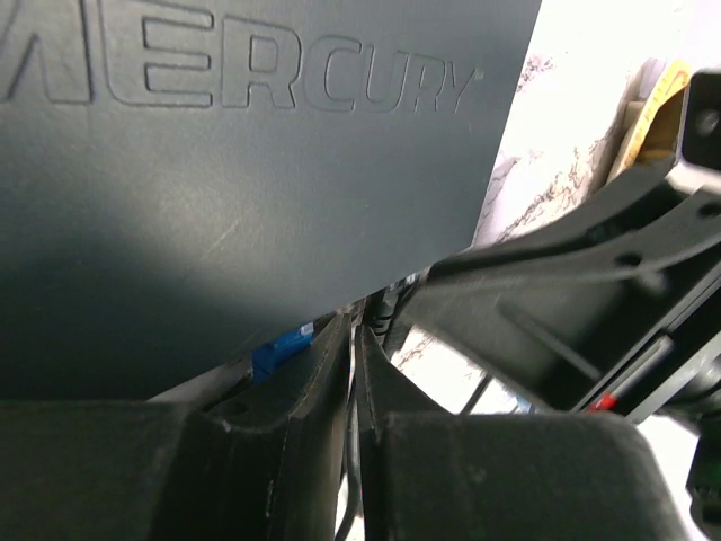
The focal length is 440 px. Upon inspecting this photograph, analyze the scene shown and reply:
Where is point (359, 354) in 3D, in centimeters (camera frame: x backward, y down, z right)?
(-11.2, 2.0, -0.1)

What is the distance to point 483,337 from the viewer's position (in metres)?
0.158

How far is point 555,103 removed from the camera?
23.7cm

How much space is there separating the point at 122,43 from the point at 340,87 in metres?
0.036

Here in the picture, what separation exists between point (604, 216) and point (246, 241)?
0.157m

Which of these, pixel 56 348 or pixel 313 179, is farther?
pixel 313 179

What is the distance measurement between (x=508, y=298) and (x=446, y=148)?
0.217ft

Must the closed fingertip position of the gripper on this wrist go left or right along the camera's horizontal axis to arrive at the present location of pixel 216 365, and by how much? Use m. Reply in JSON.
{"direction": "left", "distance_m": 0.019}

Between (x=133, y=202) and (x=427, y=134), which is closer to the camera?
(x=133, y=202)

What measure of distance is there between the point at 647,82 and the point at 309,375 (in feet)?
1.551

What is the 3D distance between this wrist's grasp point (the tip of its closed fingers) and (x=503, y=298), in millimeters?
56

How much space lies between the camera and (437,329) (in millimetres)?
157

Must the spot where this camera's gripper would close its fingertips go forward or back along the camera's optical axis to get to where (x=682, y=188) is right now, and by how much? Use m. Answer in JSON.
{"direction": "forward", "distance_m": 0.034}

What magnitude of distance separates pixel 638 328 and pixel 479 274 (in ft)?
0.192

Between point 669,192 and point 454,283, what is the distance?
0.101 meters

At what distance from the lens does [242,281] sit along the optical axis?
7.4cm

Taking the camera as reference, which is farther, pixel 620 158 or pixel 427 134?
pixel 620 158

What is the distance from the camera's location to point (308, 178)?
0.250ft

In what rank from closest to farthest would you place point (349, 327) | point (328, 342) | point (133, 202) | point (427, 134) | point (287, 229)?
point (133, 202)
point (287, 229)
point (427, 134)
point (328, 342)
point (349, 327)

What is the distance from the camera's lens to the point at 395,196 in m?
0.101

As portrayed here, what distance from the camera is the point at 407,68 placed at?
0.280ft

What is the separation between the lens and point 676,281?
153mm

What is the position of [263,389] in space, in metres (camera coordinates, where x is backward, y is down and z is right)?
(-0.089, 0.023, -0.020)

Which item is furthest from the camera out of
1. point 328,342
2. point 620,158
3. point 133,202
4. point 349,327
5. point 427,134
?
point 620,158

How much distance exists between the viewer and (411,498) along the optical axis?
0.032 m

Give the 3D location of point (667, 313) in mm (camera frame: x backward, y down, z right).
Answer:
(-151, 13, 105)

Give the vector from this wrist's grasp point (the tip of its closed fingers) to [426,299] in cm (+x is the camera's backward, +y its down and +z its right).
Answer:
(-0.4, -1.1, 2.8)
